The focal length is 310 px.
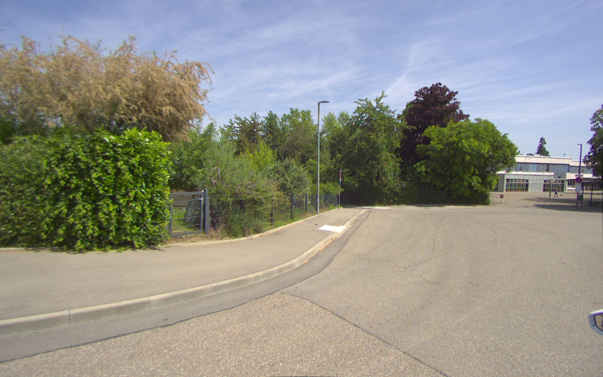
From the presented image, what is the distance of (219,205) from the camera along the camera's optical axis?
27.9 ft

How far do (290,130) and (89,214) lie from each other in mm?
46011

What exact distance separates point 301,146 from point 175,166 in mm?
36618

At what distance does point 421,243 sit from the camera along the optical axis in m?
8.80

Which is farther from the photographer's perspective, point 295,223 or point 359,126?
point 359,126

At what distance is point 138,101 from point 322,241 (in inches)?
220

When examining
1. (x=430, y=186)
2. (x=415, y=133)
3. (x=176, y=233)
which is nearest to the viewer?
(x=176, y=233)

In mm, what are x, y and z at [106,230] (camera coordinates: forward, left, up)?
(6061, 3872, -740)

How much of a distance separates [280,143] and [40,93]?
49.1 meters

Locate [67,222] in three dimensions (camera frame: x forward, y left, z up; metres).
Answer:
(5.69, 4.34, -0.56)

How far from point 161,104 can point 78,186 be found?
86.4 inches

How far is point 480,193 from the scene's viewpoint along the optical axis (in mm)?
34588

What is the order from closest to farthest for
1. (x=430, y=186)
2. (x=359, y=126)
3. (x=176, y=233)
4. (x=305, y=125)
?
1. (x=176, y=233)
2. (x=430, y=186)
3. (x=359, y=126)
4. (x=305, y=125)

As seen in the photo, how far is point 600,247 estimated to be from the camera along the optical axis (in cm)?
829

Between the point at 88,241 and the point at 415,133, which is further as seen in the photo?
the point at 415,133

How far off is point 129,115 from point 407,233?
29.6ft

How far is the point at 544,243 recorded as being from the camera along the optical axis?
8810mm

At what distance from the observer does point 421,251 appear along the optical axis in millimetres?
7765

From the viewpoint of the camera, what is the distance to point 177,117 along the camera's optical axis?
23.6 ft

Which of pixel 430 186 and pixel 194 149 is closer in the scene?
pixel 194 149

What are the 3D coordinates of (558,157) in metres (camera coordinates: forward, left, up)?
(76.18, -62.87, 7.83)

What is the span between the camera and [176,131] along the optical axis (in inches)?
346

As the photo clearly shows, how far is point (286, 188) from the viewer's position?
16.0m
